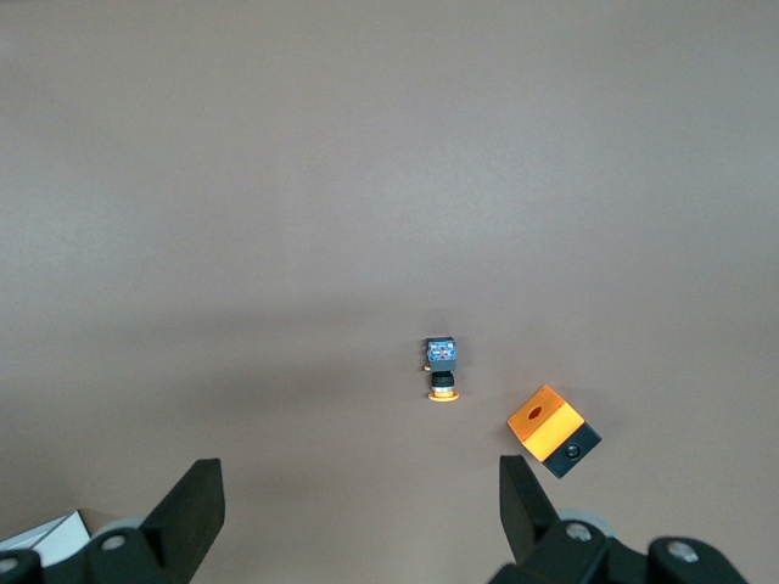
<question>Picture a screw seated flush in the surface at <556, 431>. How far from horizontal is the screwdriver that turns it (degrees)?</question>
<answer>Roughly 87 degrees.</answer>
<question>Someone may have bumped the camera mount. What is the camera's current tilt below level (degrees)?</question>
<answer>Roughly 84 degrees.</answer>
